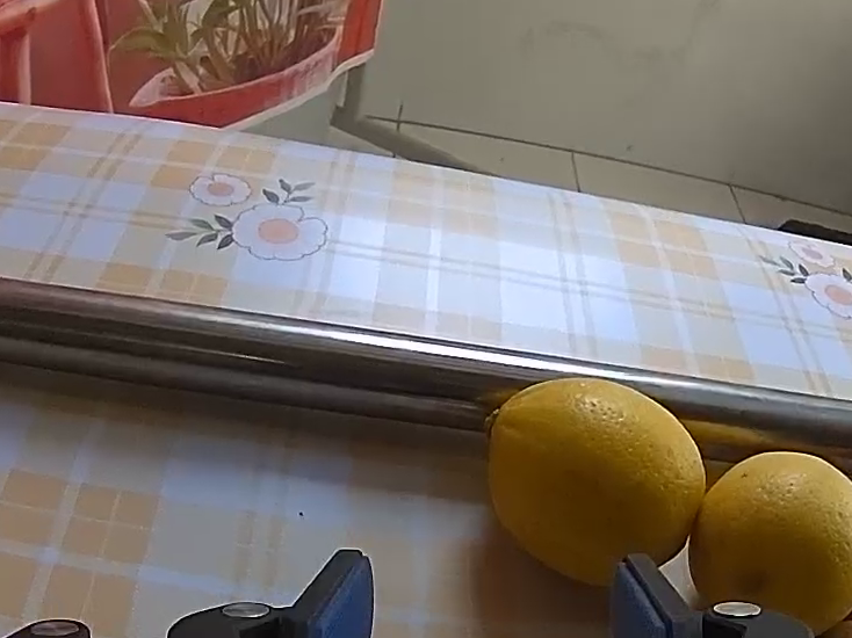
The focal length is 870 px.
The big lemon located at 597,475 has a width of 0.060 m.
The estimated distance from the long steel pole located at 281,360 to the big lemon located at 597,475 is 0.102 m.
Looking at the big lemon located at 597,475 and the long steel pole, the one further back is the long steel pole.
